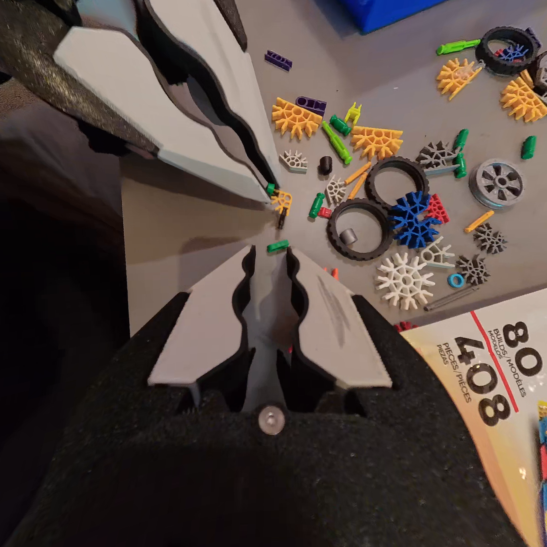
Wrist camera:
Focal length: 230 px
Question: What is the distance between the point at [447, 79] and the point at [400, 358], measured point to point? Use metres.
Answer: Approx. 0.236 metres.

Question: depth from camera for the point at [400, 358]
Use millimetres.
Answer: Approx. 70 millimetres.

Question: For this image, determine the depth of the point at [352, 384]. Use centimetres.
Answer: Approx. 6.3 centimetres.

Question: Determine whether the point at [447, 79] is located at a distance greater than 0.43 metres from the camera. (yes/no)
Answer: No.

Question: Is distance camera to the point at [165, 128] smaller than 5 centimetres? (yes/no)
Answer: No.

